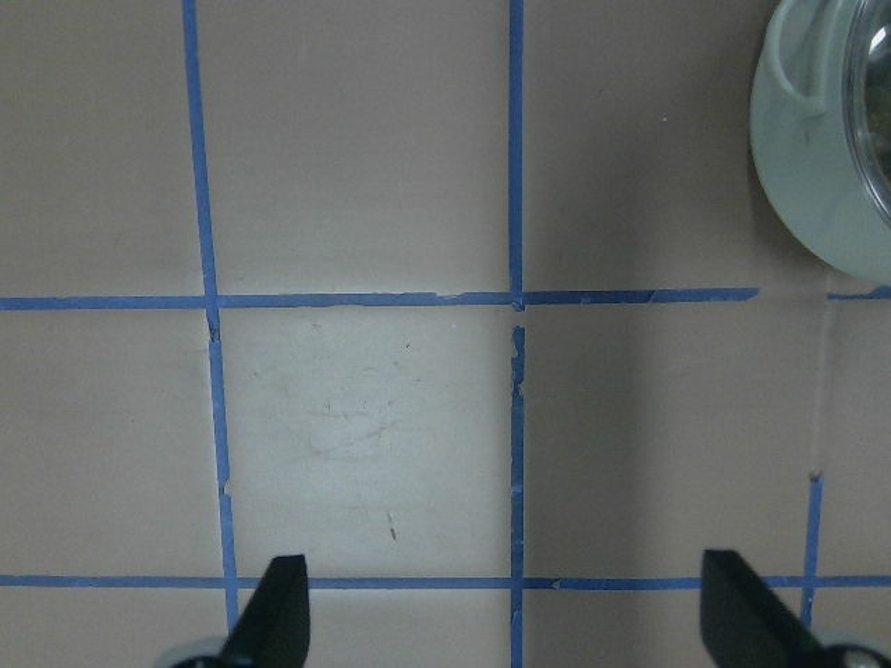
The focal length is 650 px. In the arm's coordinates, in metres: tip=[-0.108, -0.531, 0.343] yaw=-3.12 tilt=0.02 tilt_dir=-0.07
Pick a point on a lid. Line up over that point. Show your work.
Lid: pixel (868, 100)
Where the gripper would land: (476, 360)
Gap right in the picture ≈ 0.219 m
Gap up in the picture ≈ 0.160 m
Picture right, in the arm's axes = (cos(yaw), sin(yaw)) = (cos(-3.12), sin(-3.12)) = (-1.000, -0.022)
Picture up, in the arm's axes = (-sin(yaw), cos(yaw)) = (0.022, -1.000)
Move = gap right * picture right + gap up * picture up = 0.219 * (-1.000, -0.022) + 0.160 * (0.022, -1.000) = (-0.215, -0.165) m
Target = tip + move = (-0.108, -0.531) + (-0.215, -0.165) = (-0.323, -0.696) m
Distance to move = sqrt((-0.215)^2 + (-0.165)^2) = 0.271 m
Lined up to begin with (within 0.02 m)? 0.271 >= 0.02, so no
